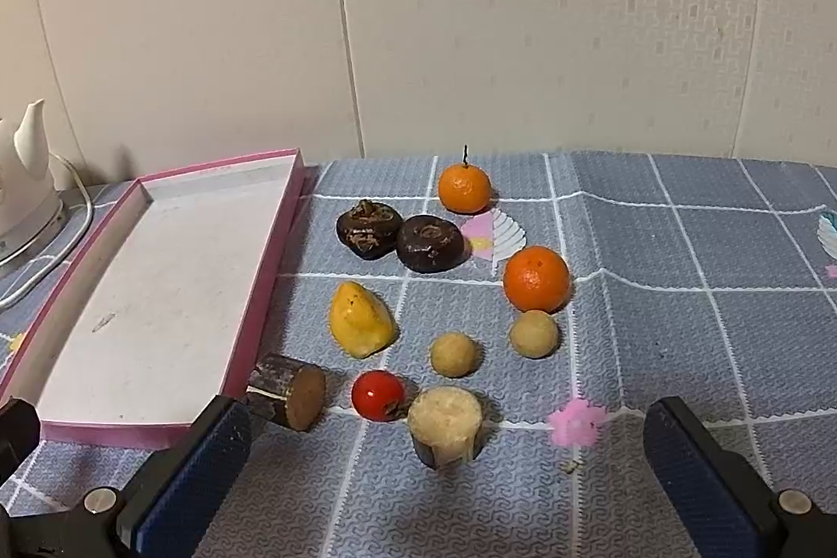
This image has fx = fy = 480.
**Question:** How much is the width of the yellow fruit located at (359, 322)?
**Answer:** approx. 4.0 cm

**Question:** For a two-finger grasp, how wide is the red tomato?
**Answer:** approx. 2.6 cm

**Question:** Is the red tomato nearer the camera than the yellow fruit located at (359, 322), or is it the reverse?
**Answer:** the red tomato

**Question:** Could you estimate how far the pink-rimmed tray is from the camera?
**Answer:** approx. 28.9 cm

